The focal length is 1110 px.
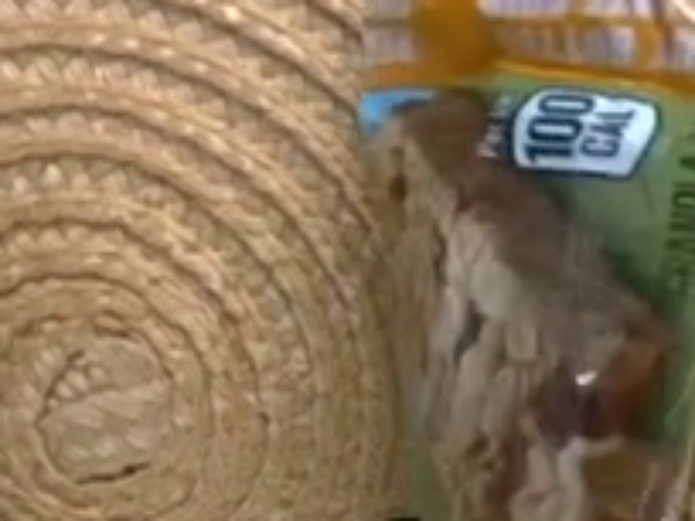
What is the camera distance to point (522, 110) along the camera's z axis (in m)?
0.092

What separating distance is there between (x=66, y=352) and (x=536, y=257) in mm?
53

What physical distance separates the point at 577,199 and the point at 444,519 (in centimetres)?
2.8

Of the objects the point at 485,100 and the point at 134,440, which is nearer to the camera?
the point at 485,100

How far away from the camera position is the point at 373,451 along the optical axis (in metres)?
0.110

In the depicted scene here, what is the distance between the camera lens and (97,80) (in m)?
0.110

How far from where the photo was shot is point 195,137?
0.358 feet

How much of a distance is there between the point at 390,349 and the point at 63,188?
0.035 metres

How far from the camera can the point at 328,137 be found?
0.352 ft

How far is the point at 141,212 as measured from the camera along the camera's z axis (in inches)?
4.36

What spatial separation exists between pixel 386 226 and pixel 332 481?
0.028m

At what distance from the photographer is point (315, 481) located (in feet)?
0.367

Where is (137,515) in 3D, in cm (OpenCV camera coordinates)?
(-2.2, 2.7, 11.5)

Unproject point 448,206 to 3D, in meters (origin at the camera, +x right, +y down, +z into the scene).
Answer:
(0.008, -0.004, 0.090)

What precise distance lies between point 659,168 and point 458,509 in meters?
0.031

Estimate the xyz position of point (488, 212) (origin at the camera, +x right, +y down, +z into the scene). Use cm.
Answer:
(1.1, -0.4, 8.7)

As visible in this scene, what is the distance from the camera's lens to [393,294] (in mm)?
101

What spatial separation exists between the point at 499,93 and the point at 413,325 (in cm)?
2.1

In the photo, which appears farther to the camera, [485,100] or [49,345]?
[49,345]

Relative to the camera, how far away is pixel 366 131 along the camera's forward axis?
10.4 centimetres
